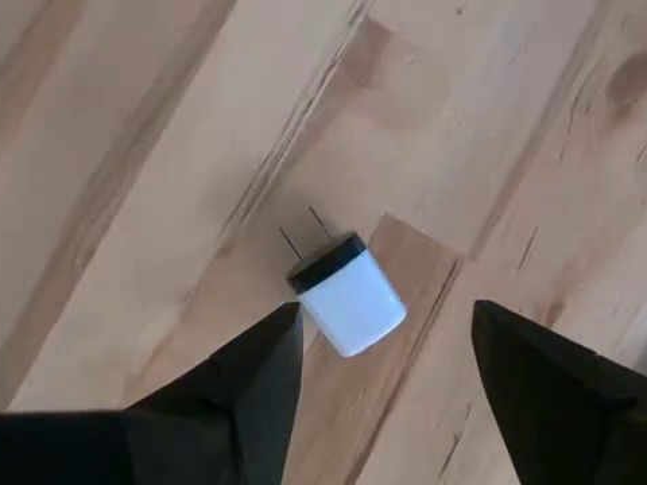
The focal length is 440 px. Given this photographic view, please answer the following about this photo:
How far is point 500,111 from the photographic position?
0.17 metres

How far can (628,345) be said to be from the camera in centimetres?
18.0

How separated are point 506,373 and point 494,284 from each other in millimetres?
98

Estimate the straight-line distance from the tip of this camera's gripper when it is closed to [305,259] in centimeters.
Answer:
6.3

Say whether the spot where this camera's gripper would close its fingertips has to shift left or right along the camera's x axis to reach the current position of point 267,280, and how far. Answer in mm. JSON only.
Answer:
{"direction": "left", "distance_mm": 40}

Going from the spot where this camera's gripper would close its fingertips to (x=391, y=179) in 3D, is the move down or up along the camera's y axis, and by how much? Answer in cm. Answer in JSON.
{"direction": "up", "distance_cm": 4.3}

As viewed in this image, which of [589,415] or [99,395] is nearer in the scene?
[589,415]

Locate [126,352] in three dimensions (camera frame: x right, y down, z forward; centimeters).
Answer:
(-7.4, 4.1, 16.8)

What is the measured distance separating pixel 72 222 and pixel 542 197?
184mm

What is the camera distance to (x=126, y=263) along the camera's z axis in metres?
0.17

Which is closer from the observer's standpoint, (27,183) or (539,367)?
(539,367)

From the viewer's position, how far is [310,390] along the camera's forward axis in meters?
0.17

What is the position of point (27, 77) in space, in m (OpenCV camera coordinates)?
(-0.106, -0.059, 0.164)

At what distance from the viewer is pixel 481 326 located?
9.7 centimetres

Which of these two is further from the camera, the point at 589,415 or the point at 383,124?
the point at 383,124

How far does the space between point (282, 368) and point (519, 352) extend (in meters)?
0.04

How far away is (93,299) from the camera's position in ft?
0.55

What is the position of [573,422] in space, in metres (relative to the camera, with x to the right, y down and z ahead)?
(0.038, 0.028, 0.064)

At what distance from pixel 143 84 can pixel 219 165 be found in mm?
40

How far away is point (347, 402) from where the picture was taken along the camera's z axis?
0.17 m

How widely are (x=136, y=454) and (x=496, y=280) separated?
0.16m

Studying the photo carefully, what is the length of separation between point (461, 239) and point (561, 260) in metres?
0.04

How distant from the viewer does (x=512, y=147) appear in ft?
0.57

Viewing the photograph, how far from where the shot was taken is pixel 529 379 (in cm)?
7.6

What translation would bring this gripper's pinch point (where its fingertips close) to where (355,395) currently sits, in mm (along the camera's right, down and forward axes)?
(-6, 43, 66)
